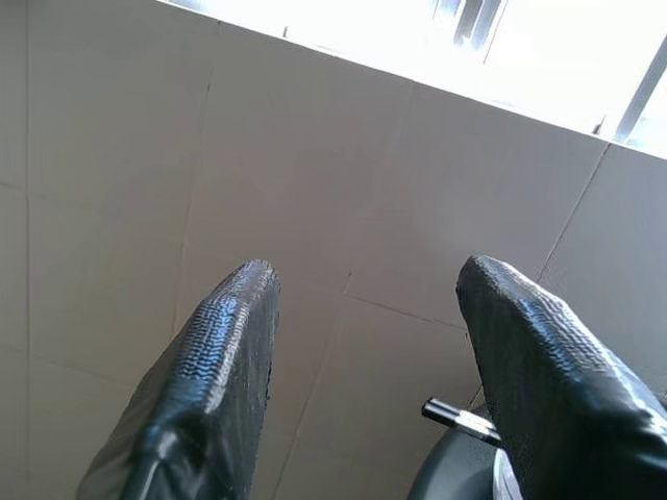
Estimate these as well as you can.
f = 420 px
- Work out how far the spot at pixel (296, 395) is from the camera's viewpoint. Roughly is fine.
- 55cm.
- Depth to the spot at pixel (263, 352), please. Roughly is fine.
- It's about 8cm away.
- From this vantage point, how far off is the spot at pixel (26, 50)? Roughly is fine.
- Approximately 42cm.
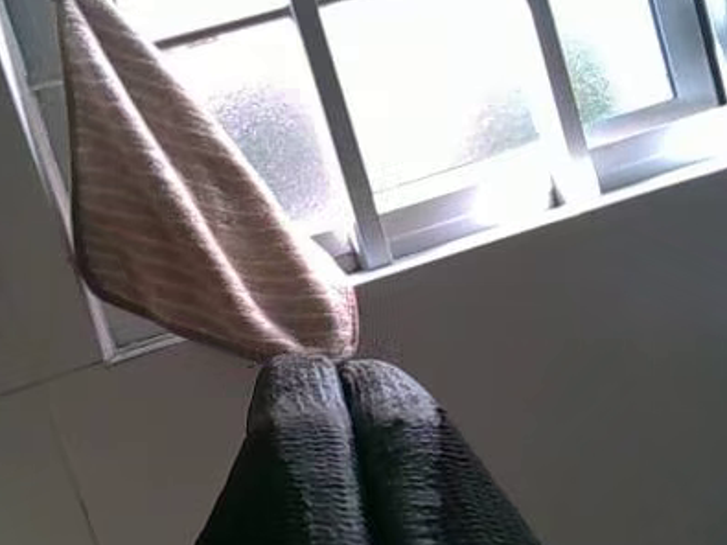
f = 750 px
- Work out how far the spot at pixel (553, 140) is from the camera's viewpoint. Roughly is fine.
- 59cm.
- Depth to the spot at pixel (199, 164), please. Roughly is fine.
- It's about 47cm away.
- From this vantage point, how far off is the spot at pixel (496, 280)? Roughly is fine.
- Approximately 51cm.
